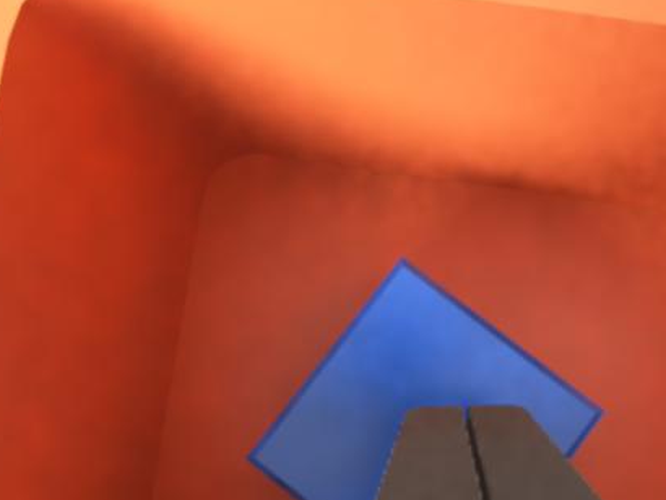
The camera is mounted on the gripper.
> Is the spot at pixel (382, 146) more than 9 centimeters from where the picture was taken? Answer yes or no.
yes
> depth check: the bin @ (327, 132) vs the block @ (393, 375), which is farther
Probably the bin.
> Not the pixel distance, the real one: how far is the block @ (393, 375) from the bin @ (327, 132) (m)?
About 0.045 meters.
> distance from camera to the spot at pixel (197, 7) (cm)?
The depth is 9.8 centimeters.
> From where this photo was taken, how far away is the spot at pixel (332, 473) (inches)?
Roughly 4.8 inches.
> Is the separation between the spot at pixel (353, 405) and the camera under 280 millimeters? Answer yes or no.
yes
